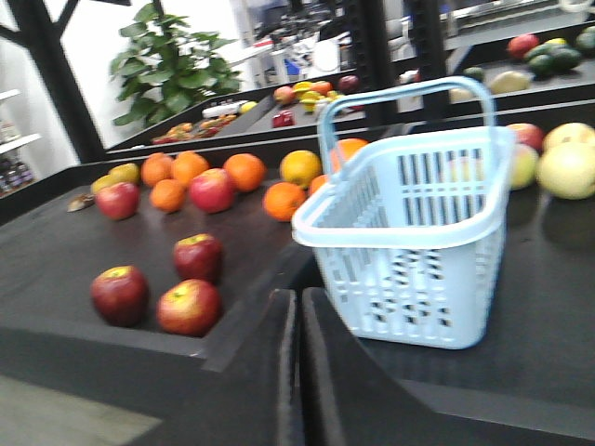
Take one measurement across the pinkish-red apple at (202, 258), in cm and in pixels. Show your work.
Physical size ≈ 7.2 cm
Endpoints: (174, 258), (222, 258)
Size in pixels = 222 − 174 = 48 px
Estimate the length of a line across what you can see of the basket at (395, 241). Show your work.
Physical size ≈ 26.8 cm
Endpoints: (383, 339), (417, 83)
Size in pixels = √((417 − 383)² + (339 − 83)²) = 258 px
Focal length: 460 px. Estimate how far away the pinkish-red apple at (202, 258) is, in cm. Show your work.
Depth = focal length × physical size ÷ size in pixels = 460 × 7.2 ÷ 48 = 69.0 cm
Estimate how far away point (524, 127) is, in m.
0.79
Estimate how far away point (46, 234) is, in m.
1.19
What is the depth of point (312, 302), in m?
0.11
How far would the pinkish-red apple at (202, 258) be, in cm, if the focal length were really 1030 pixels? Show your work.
Depth = focal length × physical size ÷ size in pixels = 1030 × 7.2 ÷ 48 = 154.5 cm
